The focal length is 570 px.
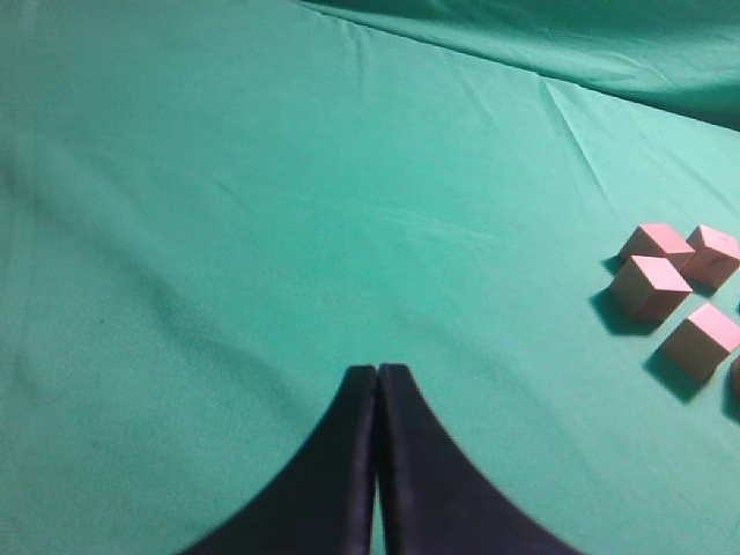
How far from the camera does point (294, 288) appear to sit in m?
0.322

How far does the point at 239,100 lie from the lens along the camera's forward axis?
0.466 metres

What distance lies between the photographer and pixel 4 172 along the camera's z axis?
34.1 centimetres

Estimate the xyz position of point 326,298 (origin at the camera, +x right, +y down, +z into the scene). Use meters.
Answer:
(-0.025, 0.023, 0.322)

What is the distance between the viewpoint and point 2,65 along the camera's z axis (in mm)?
431

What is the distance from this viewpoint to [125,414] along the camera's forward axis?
0.243m

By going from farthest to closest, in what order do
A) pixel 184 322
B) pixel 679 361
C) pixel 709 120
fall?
pixel 709 120, pixel 679 361, pixel 184 322

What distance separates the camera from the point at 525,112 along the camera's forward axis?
57.2 cm

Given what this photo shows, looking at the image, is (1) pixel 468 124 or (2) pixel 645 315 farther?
(1) pixel 468 124

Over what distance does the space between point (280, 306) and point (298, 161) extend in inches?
5.92

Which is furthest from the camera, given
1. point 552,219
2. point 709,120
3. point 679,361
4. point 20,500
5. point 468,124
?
point 709,120

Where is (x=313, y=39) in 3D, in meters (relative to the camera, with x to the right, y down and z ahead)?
(-0.057, -0.224, 0.584)

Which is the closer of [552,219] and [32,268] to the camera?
[32,268]

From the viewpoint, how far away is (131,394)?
25.0 cm

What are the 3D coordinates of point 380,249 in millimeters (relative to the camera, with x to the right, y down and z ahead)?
(7, -6, 366)

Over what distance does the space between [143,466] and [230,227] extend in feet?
0.520

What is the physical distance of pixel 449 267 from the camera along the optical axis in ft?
1.207

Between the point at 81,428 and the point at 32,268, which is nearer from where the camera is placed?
the point at 81,428

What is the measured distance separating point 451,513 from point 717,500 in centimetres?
28.0

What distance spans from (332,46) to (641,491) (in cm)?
48.1

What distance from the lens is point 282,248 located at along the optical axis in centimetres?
34.7

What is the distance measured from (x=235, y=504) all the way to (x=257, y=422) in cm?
5.9

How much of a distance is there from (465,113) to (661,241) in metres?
0.216
